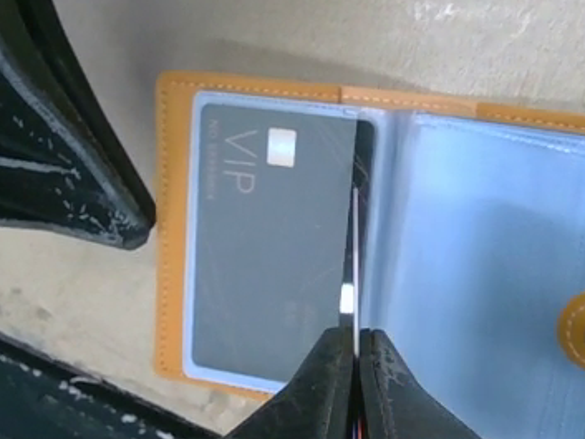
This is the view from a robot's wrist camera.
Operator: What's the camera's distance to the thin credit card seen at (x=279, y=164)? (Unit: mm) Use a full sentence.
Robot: The thin credit card seen at (x=279, y=164) sits 215 millimeters from the camera.
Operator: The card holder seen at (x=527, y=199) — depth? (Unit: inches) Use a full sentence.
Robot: The card holder seen at (x=527, y=199) appears at a camera distance of 7.6 inches.
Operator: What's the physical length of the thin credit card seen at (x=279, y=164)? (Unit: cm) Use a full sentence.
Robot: The real-world length of the thin credit card seen at (x=279, y=164) comes to approximately 8.5 centimeters.
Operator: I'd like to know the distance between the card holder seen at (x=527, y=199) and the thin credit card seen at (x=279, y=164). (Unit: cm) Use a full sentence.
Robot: The distance of the card holder seen at (x=527, y=199) from the thin credit card seen at (x=279, y=164) is about 7.3 centimeters.
